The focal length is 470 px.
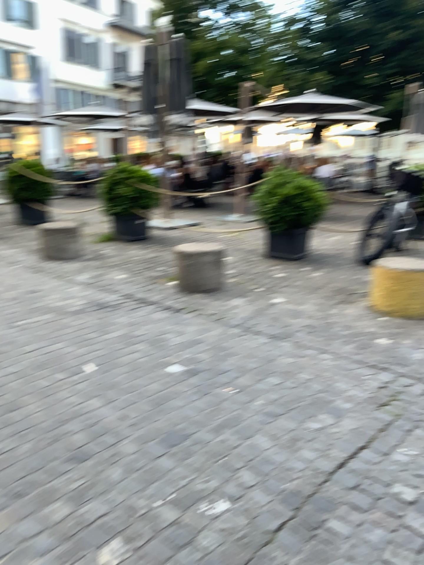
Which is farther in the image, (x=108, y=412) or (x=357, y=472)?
(x=108, y=412)

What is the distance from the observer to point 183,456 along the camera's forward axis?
79.7 inches

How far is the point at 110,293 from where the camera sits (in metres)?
4.57

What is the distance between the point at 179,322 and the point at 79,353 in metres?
0.94

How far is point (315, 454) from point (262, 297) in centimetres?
232

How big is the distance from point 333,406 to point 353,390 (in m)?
0.21

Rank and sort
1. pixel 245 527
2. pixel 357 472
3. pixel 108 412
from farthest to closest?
pixel 108 412
pixel 357 472
pixel 245 527

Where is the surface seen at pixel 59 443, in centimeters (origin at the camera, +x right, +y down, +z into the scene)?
(-68, 75, 212)

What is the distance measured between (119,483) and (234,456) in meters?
0.49

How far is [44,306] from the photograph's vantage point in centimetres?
402

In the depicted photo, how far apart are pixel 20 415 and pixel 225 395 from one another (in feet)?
3.48

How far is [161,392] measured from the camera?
2.58 m

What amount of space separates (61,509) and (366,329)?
2.57 metres

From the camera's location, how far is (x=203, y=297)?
4.40 m

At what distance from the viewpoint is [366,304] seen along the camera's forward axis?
13.4 ft

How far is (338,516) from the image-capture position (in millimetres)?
1695

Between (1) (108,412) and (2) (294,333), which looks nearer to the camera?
(1) (108,412)

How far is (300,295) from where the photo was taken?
14.1 feet

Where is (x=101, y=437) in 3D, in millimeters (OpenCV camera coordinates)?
(-502, 737, 2162)

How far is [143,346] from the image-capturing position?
3271 millimetres

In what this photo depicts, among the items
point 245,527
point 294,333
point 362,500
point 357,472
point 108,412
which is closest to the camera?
point 245,527

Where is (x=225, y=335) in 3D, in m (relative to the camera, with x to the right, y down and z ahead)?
(0.11, 0.44, 3.54)

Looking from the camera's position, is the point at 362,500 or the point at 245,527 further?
the point at 362,500
